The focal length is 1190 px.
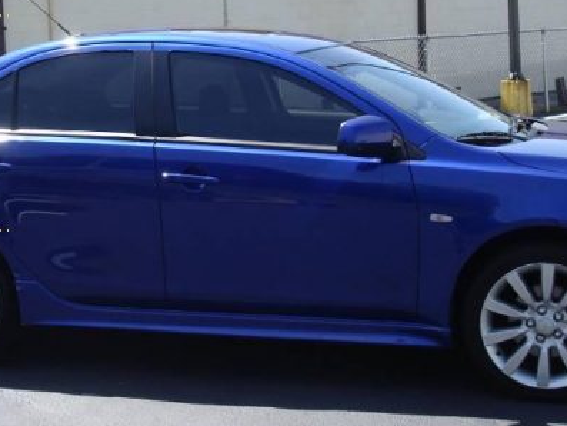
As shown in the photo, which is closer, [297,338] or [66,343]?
[297,338]

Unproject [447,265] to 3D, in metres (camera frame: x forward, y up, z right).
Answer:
(5.14, -0.22, 0.71)

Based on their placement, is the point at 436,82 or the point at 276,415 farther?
the point at 436,82

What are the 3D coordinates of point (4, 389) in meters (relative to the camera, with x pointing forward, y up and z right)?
(5.61, -0.83, -1.31)

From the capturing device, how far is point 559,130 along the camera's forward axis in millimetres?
6024

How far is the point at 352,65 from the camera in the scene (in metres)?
5.71

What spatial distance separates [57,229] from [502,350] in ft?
6.98

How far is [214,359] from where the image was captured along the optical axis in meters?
6.00

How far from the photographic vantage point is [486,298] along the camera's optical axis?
16.8 ft

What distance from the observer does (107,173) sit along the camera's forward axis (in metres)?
5.53

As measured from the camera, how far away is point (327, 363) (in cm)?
588

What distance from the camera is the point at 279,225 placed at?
209 inches

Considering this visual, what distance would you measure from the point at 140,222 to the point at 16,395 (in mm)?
981

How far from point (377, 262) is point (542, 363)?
819mm

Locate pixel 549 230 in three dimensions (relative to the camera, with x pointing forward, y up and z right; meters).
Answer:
(5.08, -0.08, 1.13)

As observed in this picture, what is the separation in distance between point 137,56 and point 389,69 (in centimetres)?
127

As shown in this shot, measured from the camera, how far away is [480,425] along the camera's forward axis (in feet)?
16.2

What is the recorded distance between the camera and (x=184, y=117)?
18.2 ft

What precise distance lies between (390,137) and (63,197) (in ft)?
5.23

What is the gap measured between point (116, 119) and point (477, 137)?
1.70 meters

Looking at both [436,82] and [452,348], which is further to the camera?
[436,82]
